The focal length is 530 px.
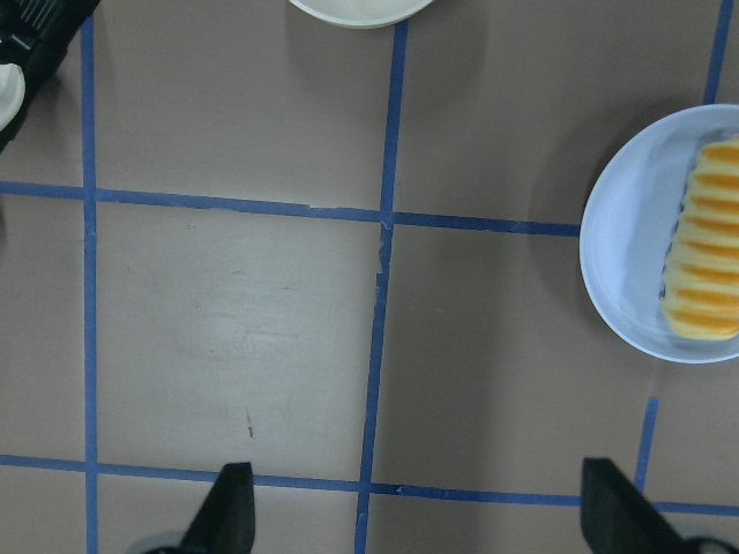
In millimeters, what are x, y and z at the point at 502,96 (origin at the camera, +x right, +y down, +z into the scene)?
(100, -141, 418)

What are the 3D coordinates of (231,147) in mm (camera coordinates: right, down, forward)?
(-114, -103, 427)

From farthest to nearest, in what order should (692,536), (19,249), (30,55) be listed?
(692,536) → (19,249) → (30,55)

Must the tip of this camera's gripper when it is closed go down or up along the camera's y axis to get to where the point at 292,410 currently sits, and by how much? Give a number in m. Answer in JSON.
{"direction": "down", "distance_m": 0.059}

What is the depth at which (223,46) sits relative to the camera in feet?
1.36

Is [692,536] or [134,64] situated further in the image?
[692,536]

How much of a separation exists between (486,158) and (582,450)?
0.27m

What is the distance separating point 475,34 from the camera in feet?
1.35

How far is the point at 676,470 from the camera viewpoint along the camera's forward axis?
47.2 cm

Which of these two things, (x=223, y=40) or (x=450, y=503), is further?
(x=450, y=503)

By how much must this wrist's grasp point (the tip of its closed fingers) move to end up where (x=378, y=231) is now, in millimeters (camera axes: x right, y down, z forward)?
(-9, -95, 277)

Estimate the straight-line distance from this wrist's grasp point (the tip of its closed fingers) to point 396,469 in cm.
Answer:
33.3

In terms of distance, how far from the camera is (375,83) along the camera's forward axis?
16.45 inches

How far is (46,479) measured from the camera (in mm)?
479

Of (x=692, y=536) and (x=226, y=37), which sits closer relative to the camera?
(x=226, y=37)

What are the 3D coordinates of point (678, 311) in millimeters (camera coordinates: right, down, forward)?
(237, 27, 415)

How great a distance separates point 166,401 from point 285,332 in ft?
0.40

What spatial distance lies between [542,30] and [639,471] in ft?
1.25

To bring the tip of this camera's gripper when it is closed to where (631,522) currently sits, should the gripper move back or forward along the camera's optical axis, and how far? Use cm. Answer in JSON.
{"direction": "back", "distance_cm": 4.3}

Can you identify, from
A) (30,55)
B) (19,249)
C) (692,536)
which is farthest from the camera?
(692,536)

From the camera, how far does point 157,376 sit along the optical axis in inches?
18.17

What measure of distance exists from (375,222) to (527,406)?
206mm

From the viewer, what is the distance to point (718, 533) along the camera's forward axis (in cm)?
48.3

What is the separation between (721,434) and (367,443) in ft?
1.02

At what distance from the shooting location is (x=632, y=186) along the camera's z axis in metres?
0.43

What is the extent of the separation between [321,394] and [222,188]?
0.630 feet

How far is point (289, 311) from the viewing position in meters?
0.45
